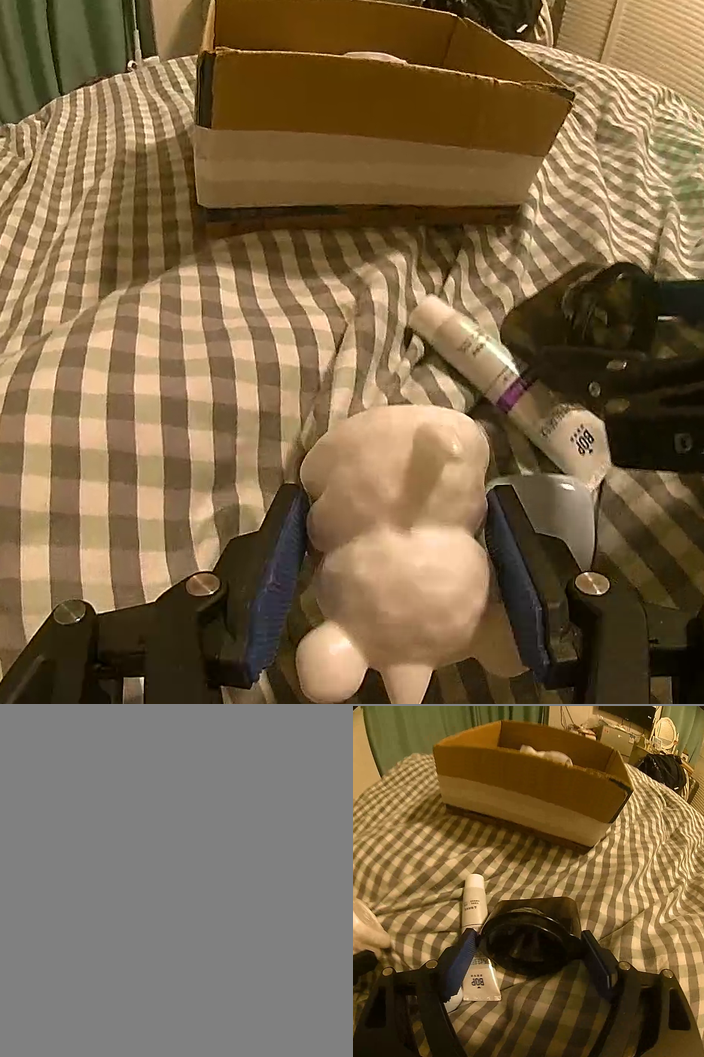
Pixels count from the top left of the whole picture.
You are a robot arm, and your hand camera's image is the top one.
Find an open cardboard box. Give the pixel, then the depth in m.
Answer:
[367, 105], 0.206 m

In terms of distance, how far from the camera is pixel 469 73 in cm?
33.6

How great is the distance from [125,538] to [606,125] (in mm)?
525

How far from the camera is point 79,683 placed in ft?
0.150

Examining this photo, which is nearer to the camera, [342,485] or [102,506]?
[342,485]

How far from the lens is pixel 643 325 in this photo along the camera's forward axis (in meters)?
0.183

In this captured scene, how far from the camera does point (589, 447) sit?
0.174 meters

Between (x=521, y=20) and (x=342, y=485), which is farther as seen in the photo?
(x=521, y=20)

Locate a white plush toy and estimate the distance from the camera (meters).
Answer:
(405, 528), 0.087 meters

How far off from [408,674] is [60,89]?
2489 mm

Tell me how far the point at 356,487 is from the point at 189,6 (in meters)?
2.363

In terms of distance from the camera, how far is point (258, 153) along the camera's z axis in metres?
0.216

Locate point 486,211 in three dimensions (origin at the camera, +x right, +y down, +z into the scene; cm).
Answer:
(8.8, -9.5, 28.8)

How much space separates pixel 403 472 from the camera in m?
0.093

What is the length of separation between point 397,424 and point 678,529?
13.6cm

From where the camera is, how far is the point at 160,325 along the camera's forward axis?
0.171 metres

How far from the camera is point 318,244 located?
0.255 metres

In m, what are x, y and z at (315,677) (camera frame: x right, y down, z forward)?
(-0.009, 0.065, 0.077)
